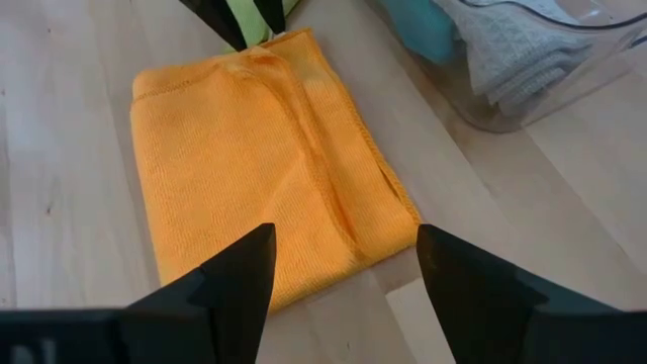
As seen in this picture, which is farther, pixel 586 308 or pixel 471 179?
pixel 471 179

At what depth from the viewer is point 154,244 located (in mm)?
216

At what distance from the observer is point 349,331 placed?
0.205m

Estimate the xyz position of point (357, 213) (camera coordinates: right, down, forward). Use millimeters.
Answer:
(21, 20, 210)

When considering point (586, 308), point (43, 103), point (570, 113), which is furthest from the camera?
point (43, 103)

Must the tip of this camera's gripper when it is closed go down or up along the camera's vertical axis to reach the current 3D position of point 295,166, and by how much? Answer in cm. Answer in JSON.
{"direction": "up", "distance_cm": 2.9}

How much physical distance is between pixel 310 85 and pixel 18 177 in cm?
25.3

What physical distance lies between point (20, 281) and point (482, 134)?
35.1cm

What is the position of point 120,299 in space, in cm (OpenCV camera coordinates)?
(-13.9, 8.1, 22.4)

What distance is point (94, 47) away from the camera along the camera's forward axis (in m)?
0.312

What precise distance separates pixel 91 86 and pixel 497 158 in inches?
13.59

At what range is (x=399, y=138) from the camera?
242mm

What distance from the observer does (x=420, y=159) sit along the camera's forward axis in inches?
9.24

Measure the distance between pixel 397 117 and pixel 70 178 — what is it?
0.265 meters

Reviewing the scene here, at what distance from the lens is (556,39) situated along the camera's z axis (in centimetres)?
16.7

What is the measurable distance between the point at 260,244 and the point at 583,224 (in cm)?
21.9

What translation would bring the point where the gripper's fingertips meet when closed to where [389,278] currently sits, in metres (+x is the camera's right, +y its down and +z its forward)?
(0.032, 0.043, 0.102)

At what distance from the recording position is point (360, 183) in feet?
0.725

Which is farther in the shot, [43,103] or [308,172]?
[43,103]

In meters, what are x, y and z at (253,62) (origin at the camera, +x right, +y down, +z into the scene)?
(-0.054, -0.093, 0.253)

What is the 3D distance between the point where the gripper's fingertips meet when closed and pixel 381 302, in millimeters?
118

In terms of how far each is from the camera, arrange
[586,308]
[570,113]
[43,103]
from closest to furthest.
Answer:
[586,308]
[570,113]
[43,103]

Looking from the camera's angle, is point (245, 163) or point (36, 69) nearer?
point (245, 163)

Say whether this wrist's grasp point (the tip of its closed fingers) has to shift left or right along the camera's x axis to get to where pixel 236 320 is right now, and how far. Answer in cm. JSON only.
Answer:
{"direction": "left", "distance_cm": 2.9}

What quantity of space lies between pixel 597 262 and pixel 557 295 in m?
0.186

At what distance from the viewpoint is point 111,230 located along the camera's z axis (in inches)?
9.57

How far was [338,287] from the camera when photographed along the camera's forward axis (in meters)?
0.210
